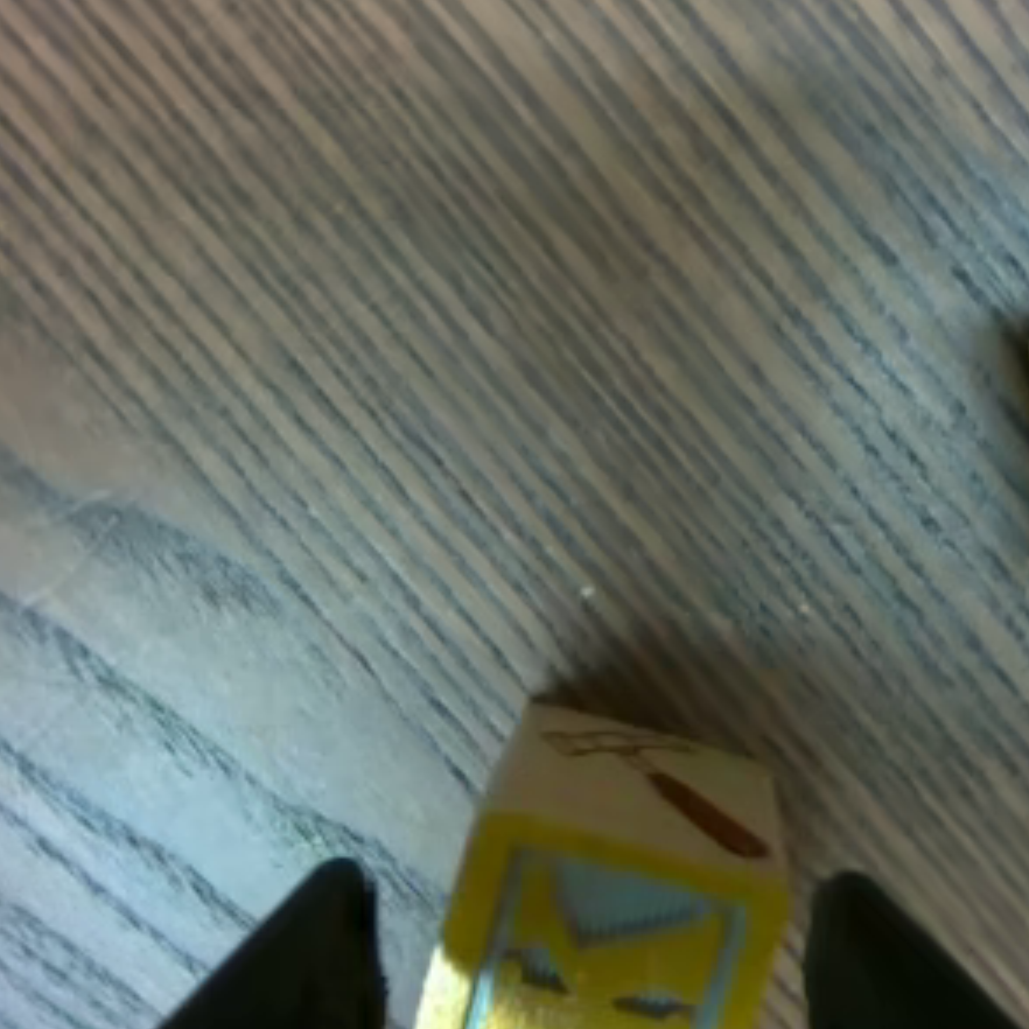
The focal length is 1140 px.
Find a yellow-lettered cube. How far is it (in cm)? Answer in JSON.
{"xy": [621, 883], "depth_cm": 10.2}
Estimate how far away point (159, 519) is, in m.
0.132
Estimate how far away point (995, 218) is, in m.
0.122
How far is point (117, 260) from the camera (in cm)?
12.9
